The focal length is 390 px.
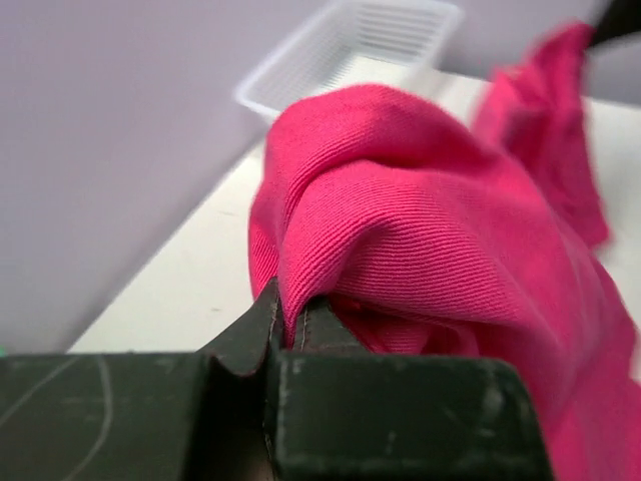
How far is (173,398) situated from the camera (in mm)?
38

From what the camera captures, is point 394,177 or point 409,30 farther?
point 409,30

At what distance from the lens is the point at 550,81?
375mm

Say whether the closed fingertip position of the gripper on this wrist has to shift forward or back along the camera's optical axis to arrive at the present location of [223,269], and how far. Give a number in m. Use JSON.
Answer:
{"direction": "forward", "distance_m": 0.457}

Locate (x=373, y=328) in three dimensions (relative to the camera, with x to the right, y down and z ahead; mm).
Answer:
(20, 27, 129)

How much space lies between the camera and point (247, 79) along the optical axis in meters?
0.688

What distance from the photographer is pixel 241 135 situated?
0.747 meters

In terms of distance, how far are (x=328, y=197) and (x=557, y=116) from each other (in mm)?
359

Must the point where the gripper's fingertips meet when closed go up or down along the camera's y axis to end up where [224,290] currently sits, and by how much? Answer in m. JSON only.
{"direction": "down", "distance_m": 0.051}

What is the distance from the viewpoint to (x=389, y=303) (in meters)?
0.115

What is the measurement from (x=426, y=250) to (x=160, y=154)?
600 millimetres

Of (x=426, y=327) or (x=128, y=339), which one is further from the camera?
(x=128, y=339)

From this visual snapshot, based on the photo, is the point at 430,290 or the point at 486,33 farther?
the point at 486,33

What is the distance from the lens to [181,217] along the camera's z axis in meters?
0.705

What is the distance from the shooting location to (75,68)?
47.9 centimetres

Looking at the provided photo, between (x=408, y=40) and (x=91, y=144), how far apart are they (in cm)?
58.5

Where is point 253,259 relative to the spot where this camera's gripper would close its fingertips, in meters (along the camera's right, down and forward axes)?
(-0.018, -0.011, 0.007)

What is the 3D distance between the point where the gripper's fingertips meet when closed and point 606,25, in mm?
434

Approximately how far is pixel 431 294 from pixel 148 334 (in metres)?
0.554

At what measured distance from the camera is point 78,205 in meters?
0.546

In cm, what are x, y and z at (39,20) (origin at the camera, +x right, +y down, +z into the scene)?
(-30.4, -24.9, 43.3)

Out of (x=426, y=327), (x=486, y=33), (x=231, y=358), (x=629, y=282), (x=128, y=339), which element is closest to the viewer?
(x=231, y=358)

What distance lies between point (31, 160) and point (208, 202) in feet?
0.884

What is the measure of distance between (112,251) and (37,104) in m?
0.235

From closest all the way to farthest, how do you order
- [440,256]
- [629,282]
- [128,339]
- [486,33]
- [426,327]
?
[440,256]
[426,327]
[629,282]
[128,339]
[486,33]

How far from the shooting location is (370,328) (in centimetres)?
12.8

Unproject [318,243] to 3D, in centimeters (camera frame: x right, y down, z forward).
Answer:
(0.2, 0.0, 10.2)
